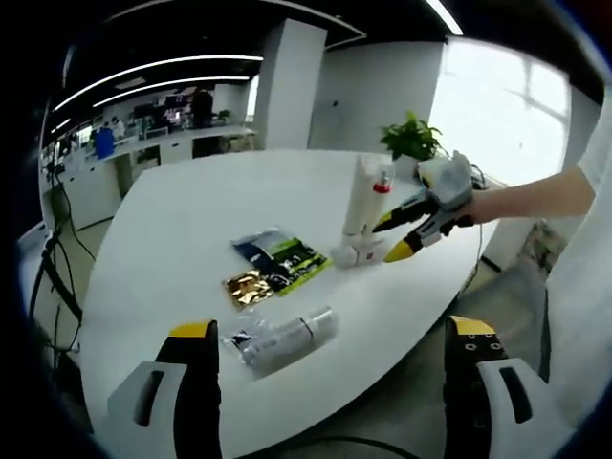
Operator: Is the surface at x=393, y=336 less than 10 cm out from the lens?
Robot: no
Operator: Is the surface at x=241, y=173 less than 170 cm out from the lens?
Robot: yes
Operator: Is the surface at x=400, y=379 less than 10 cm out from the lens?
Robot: no
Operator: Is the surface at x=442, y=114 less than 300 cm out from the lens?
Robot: yes
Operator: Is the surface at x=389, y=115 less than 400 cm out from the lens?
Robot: yes
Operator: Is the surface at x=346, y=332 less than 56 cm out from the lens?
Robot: yes
